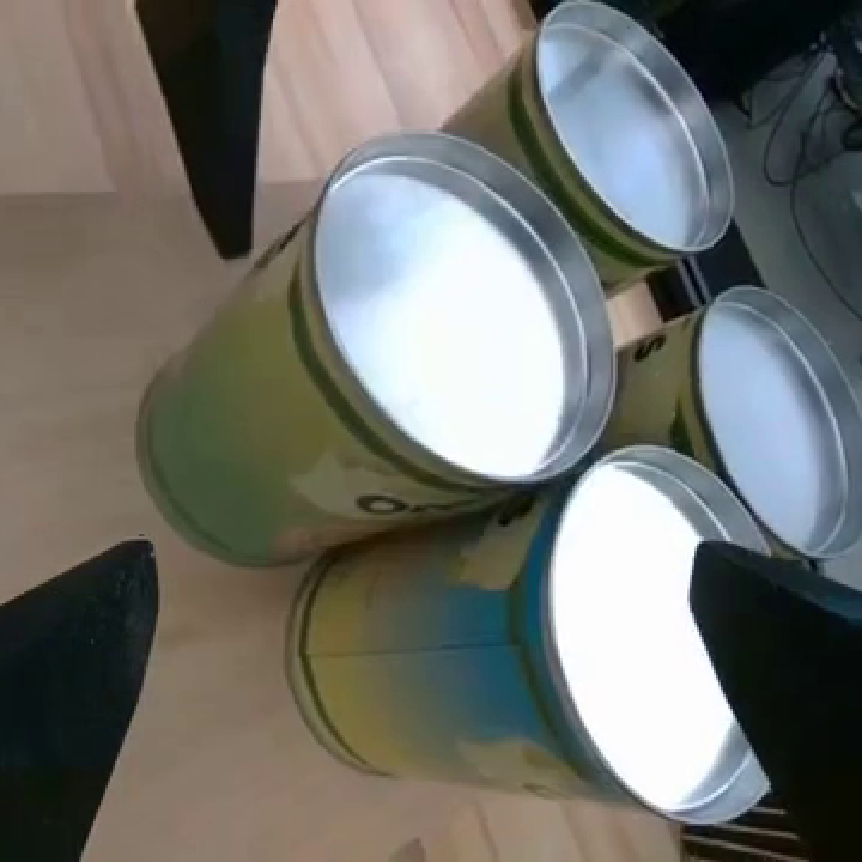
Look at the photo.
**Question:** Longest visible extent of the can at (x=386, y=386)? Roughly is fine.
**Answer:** 4in.

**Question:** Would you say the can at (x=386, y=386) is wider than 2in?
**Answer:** Yes.

